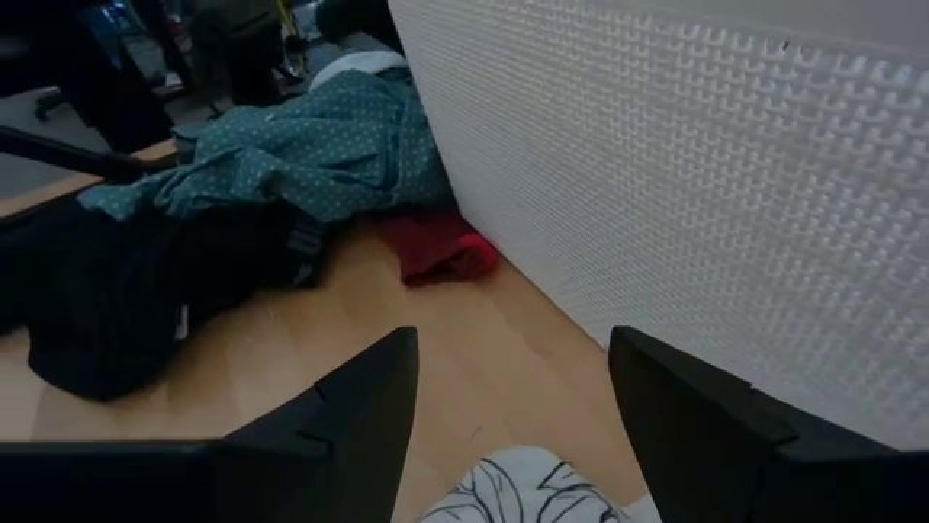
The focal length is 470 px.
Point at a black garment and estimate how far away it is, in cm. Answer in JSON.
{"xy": [105, 278], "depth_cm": 31.6}
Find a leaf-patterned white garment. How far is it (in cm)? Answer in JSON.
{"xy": [520, 487], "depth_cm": 19.8}
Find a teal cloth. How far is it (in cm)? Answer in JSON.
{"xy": [334, 151], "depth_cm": 37.9}
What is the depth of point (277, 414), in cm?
6.6
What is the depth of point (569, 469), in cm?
20.3
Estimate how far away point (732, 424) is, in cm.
6.4
